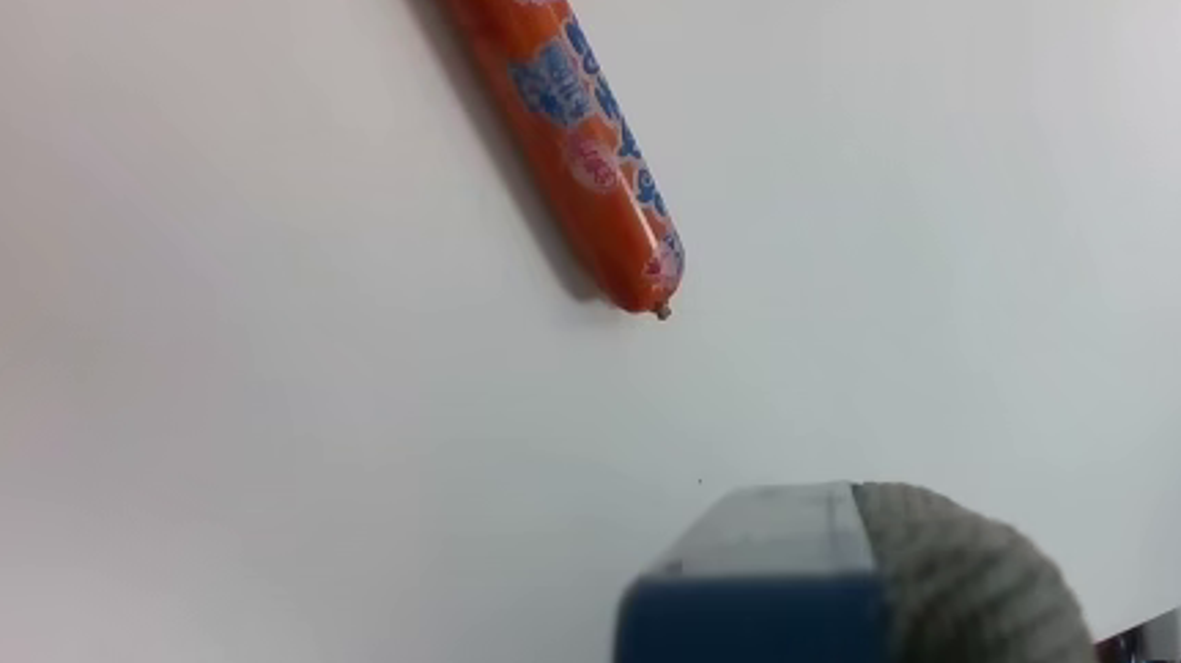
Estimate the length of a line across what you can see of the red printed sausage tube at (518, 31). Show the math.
Real span ≈ 3.0 cm
Endpoints: (471, 55), (569, 6)
Apparent span = √((569 − 471)² + (55 − 6)²) = 110 px
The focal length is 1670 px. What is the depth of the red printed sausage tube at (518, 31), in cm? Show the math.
Distance = focal length × real span / apparent span = 1670 × 3.0 / 110 = 45.5 cm
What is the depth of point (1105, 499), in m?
0.745
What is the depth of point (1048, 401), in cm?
70.6
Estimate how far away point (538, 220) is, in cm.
48.4
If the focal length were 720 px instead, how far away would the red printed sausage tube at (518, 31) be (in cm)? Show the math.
Distance = focal length × real span / apparent span = 720 × 3.0 / 110 = 19.6 cm
